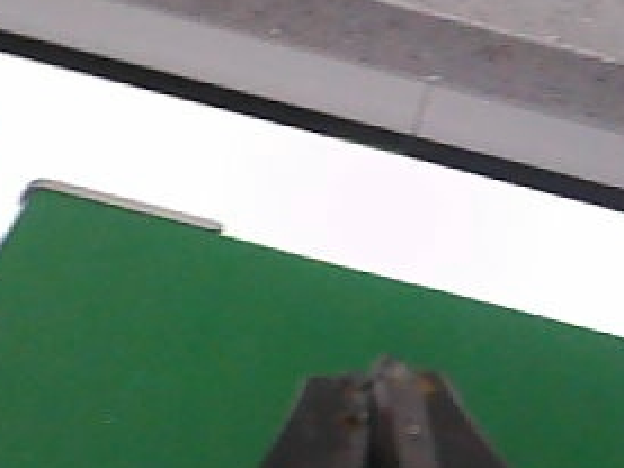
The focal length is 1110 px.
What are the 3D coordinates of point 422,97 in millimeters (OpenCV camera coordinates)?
(59, -73, 587)

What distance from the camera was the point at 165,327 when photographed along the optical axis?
410 millimetres

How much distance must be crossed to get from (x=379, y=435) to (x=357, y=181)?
50.0cm

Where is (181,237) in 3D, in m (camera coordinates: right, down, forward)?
(-0.052, 0.001, 0.443)

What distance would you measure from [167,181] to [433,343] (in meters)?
0.195

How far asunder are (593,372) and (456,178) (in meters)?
0.200

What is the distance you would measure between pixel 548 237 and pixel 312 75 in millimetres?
154

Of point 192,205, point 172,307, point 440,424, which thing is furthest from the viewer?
point 192,205

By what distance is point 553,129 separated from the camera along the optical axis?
1.922 ft

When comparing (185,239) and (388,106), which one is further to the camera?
(388,106)

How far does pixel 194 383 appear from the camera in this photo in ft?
1.295

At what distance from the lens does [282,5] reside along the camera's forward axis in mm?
557

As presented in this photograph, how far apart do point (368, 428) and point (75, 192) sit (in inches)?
14.40

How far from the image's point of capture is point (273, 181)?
22.90 inches

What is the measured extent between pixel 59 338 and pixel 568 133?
30.6 cm

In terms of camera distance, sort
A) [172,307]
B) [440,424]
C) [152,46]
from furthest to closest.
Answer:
[152,46], [172,307], [440,424]

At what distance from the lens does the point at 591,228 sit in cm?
60.1

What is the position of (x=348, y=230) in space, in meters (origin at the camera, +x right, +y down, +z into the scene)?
(0.018, -0.002, 0.565)

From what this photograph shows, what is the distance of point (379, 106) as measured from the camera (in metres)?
0.600

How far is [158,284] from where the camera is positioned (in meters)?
0.424

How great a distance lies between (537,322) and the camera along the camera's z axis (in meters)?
0.445

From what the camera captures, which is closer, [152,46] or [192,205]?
[192,205]
